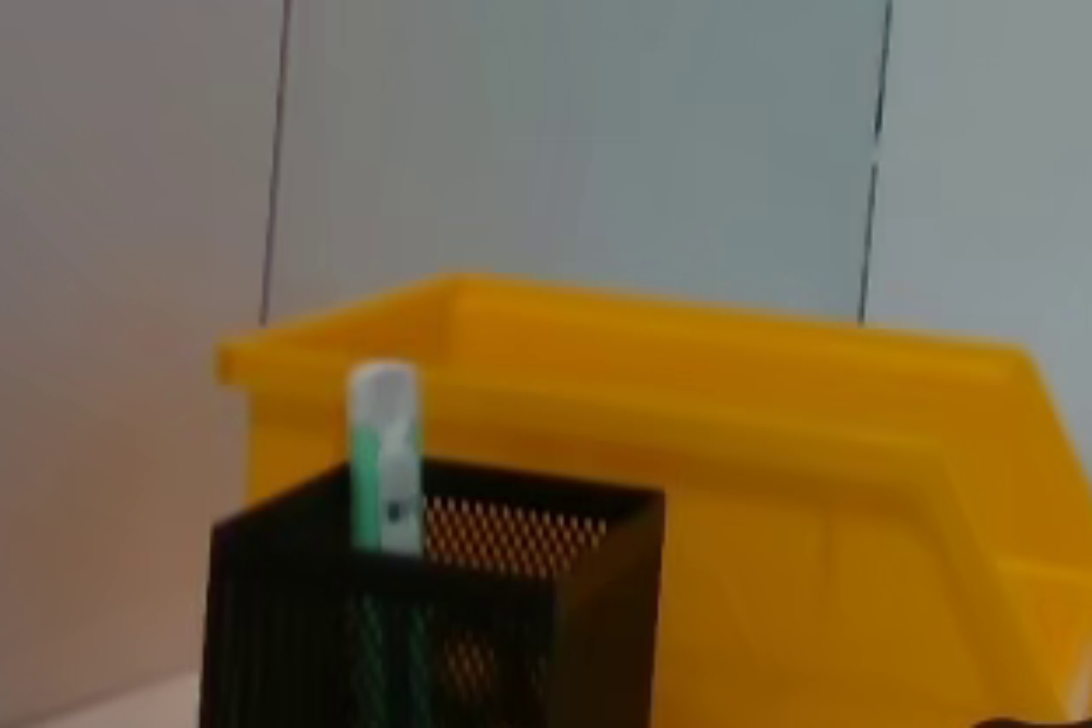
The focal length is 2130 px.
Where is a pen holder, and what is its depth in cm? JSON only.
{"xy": [421, 722], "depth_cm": 40.8}
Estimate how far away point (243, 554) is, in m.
0.414
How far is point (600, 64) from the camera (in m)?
0.808
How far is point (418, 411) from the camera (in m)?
0.479
